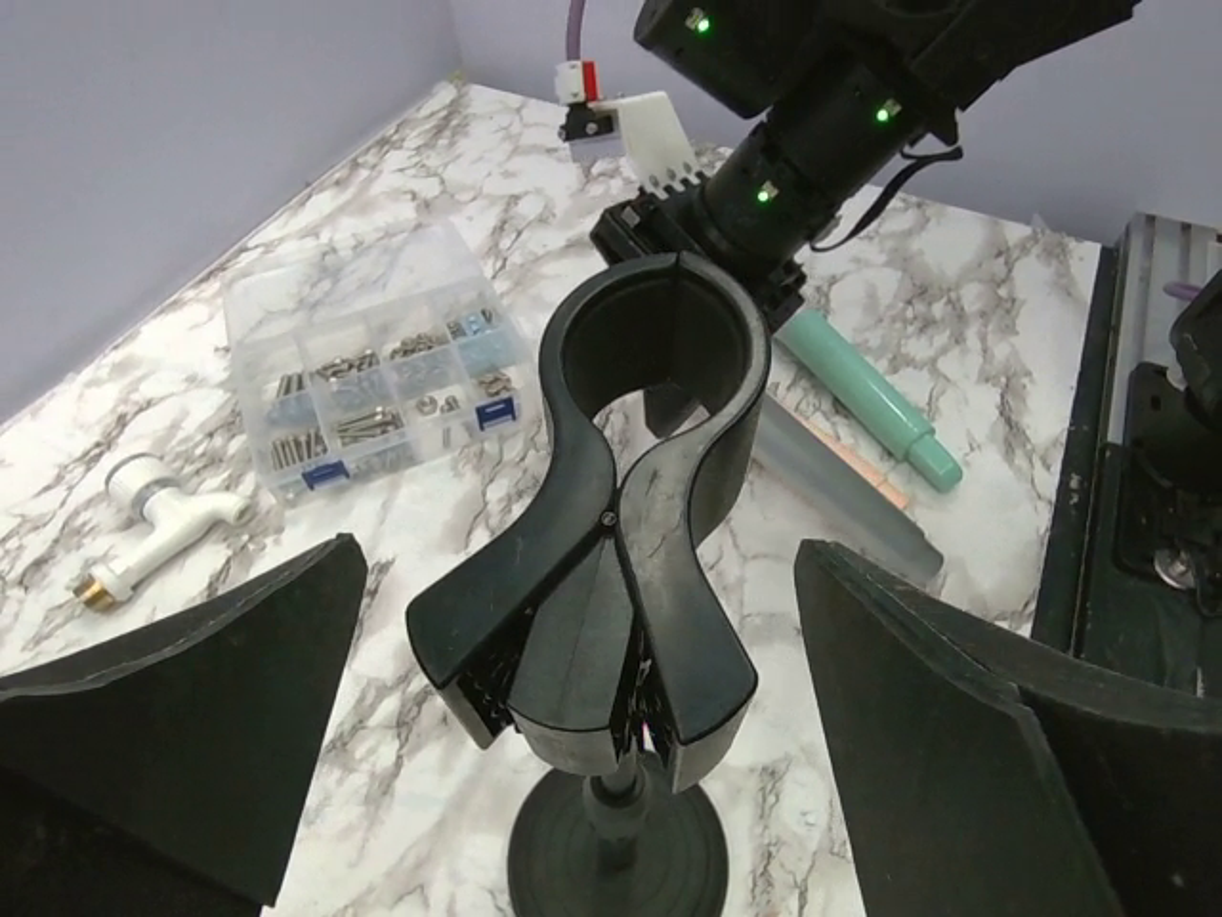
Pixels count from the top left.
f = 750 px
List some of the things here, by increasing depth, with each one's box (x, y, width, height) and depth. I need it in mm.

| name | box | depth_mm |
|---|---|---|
| black plastic clamp holder | [407, 254, 362, 539] | 113 |
| gray plastic tube | [752, 397, 191, 188] | 463 |
| white pipe fitting | [73, 455, 181, 154] | 478 |
| green marker | [775, 308, 187, 185] | 512 |
| clear plastic organizer box | [225, 224, 313, 277] | 582 |

